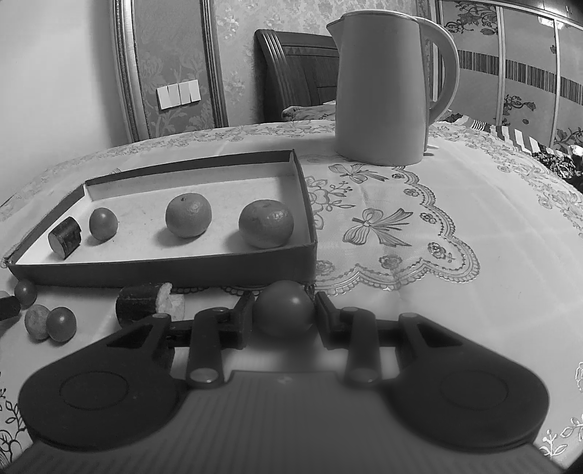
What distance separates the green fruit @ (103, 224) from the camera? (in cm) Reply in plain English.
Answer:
Estimated at 23.8 cm.
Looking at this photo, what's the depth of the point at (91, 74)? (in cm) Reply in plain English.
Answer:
That's 69.6 cm.
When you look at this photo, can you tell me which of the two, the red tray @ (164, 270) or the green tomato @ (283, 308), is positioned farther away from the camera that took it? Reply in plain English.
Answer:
The red tray is further away.
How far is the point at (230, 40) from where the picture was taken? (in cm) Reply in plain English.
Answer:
I'd estimate 96.5 cm.
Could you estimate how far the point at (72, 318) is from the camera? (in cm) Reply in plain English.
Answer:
Roughly 14.9 cm.
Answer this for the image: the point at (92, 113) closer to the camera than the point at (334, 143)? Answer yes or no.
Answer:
No
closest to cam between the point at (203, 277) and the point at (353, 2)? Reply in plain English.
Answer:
The point at (203, 277) is the nearer one.
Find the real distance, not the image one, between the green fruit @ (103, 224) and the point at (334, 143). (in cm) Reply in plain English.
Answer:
Approximately 38.0 cm.
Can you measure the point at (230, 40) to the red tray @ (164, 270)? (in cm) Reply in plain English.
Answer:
It comes to 118.4 cm.
